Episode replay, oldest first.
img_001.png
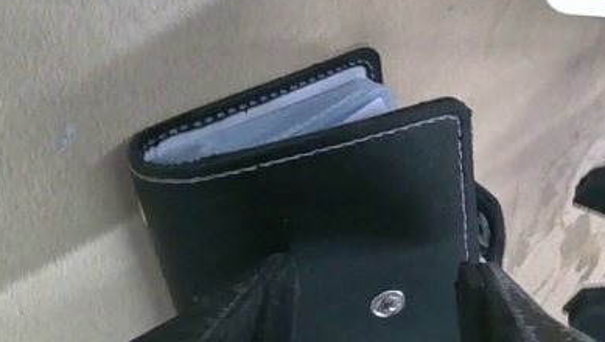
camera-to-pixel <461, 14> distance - 20.6 cm
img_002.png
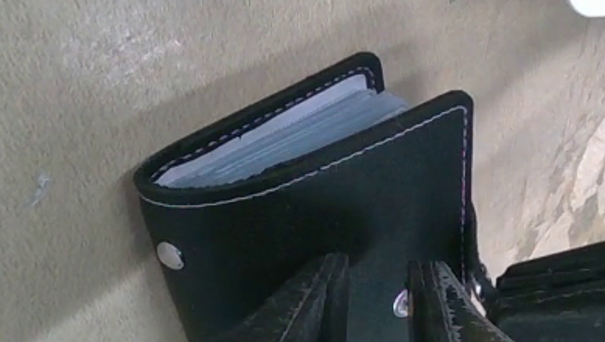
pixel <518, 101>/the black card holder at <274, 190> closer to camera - the black card holder at <274, 190>
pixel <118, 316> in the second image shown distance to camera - 15.6 cm
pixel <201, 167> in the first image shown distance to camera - 14.6 cm
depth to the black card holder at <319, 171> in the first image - 14.6 cm
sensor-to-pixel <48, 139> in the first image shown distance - 15.0 cm
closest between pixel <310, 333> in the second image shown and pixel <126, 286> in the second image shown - pixel <310, 333> in the second image shown
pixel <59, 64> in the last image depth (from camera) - 12.9 cm
